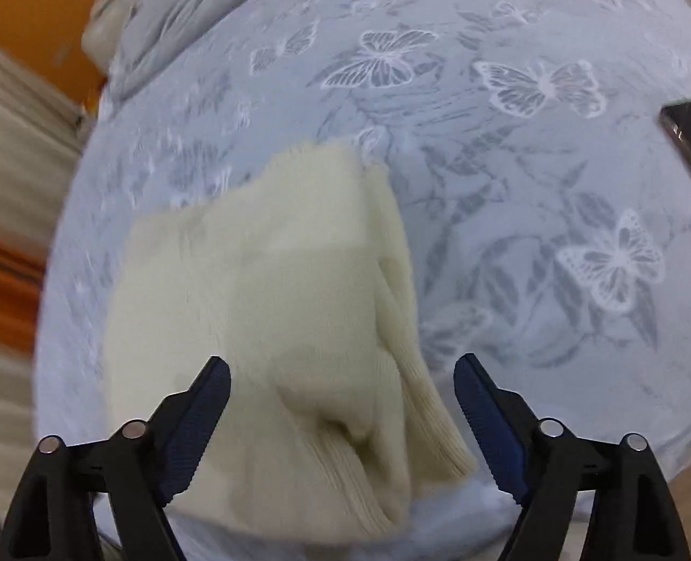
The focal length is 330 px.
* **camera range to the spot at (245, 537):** 199mm
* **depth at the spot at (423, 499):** 160mm
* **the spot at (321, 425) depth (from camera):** 131mm
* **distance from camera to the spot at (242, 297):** 170mm
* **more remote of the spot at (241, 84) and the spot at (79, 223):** the spot at (79, 223)
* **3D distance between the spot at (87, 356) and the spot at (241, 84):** 475mm
